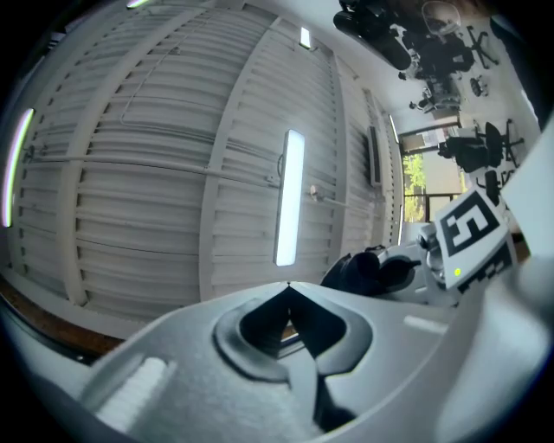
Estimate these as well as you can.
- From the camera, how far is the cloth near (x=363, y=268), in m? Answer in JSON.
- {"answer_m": 0.133}
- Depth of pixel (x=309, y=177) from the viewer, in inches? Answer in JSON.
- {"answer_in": 57.8}
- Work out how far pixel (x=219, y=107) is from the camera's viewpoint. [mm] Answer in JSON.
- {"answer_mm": 910}
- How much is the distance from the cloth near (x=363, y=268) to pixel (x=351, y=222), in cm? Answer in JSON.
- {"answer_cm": 202.8}
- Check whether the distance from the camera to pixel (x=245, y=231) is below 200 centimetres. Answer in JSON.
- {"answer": true}
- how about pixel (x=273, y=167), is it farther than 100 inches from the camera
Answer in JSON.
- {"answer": false}
